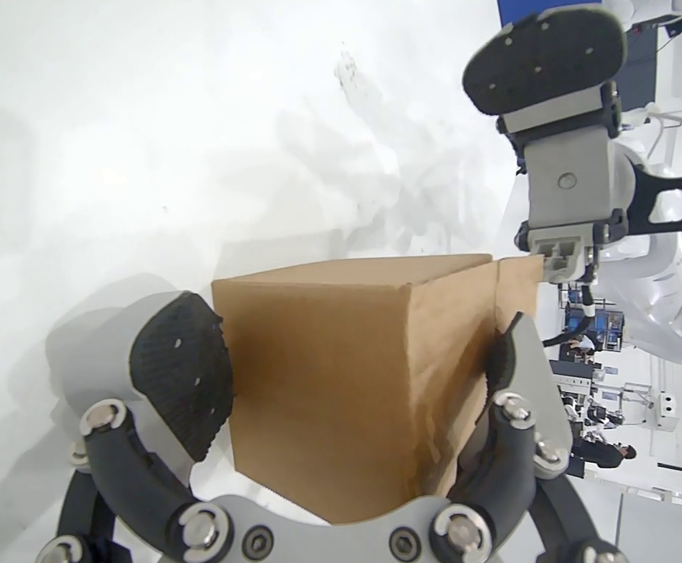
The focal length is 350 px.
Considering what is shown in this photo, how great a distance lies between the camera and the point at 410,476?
0.282 ft

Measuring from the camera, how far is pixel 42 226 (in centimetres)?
8.7

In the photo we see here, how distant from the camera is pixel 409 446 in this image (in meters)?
0.085

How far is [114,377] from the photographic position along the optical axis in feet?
0.300

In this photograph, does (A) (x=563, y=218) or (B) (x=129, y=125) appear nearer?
(B) (x=129, y=125)

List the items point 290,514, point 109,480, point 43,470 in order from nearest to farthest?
point 109,480 < point 43,470 < point 290,514

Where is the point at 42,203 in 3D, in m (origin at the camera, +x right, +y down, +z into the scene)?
(-0.079, -0.021, 0.087)

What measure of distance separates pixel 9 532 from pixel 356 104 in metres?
0.232

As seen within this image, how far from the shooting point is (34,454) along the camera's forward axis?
8.4 cm

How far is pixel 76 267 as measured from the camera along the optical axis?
0.094 m

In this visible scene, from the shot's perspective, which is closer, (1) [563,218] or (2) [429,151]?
(1) [563,218]

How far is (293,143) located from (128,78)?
0.074 m

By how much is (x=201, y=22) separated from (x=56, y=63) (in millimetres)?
56

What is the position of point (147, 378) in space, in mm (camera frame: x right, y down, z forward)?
(-47, 23, 80)

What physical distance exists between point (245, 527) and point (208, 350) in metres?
0.059

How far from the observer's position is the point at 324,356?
9.4 centimetres

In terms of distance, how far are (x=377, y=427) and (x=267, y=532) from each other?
0.038 meters

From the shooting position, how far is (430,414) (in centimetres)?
9.1

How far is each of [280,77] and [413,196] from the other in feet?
0.459

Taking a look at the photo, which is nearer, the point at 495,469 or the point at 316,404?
the point at 495,469

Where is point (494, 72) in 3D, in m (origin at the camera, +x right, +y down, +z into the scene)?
(0.062, -0.084, 0.142)

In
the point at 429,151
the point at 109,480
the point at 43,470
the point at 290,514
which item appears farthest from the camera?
the point at 429,151

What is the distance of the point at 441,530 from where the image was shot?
0.054 meters
